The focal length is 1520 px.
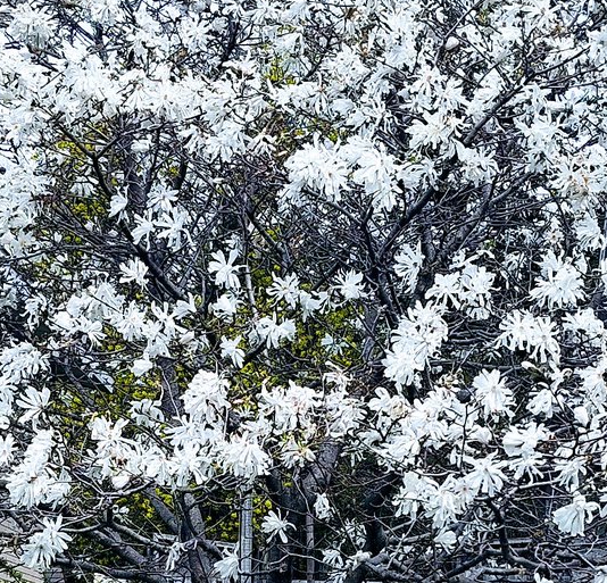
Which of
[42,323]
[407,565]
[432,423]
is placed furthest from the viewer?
[42,323]

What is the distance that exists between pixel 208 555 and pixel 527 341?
1919mm

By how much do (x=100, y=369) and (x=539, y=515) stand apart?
1.87 meters

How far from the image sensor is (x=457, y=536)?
16.3 ft

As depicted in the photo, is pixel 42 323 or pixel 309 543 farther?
pixel 42 323

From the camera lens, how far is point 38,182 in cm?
543

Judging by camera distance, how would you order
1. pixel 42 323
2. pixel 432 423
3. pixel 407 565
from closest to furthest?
pixel 432 423
pixel 407 565
pixel 42 323

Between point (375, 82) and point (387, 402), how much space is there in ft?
4.59

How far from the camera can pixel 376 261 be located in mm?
5515

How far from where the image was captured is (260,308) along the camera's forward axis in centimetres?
595

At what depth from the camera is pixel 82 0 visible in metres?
6.17

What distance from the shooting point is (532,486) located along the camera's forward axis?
15.9 feet

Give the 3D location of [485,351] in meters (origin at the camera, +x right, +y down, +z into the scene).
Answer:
(0.68, 0.23, 5.67)

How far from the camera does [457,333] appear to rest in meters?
5.69

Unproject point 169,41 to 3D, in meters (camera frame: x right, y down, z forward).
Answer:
(-0.53, -1.00, 6.11)

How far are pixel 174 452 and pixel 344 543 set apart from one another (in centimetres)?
142

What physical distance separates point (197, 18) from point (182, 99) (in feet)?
4.37

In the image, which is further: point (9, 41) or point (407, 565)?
point (9, 41)

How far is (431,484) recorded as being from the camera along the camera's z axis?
4356 millimetres

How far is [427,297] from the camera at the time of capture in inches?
201

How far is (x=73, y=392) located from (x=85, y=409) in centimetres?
26

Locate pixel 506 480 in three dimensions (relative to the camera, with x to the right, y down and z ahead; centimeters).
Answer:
(62, 58, 462)

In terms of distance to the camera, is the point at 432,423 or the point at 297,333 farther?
the point at 297,333
